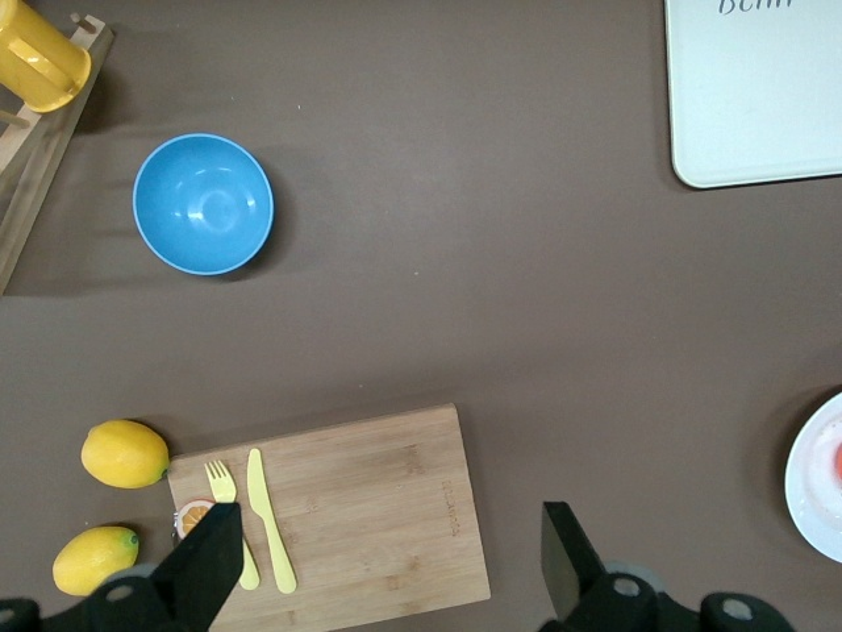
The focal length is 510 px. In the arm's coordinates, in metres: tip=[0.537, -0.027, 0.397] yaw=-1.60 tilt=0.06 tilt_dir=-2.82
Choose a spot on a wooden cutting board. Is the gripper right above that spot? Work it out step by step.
Wooden cutting board: at (372, 499)
Going straight down, the gripper lands at: (408, 324)
Error right in the picture ≈ -0.043 m
Error up in the picture ≈ -0.193 m
Picture right, in the arm's axes = (cos(yaw), sin(yaw)) = (cos(-1.60), sin(-1.60)) = (-0.029, -1.000)
Picture up, in the arm's axes = (-sin(yaw), cos(yaw)) = (1.000, -0.029)
Move = error right × picture right + error up × picture up = -0.043 × (-0.029, -1.000) + (-0.193) × (1.000, -0.029) = (-0.192, 0.049) m
New position = tip + move = (0.537, -0.027) + (-0.192, 0.049) = (0.345, 0.022) m
Distance to move = √((-0.192)² + 0.049²) = 0.198 m
Lined up (within 0.02 m)? 0.198 ≥ 0.02, so no
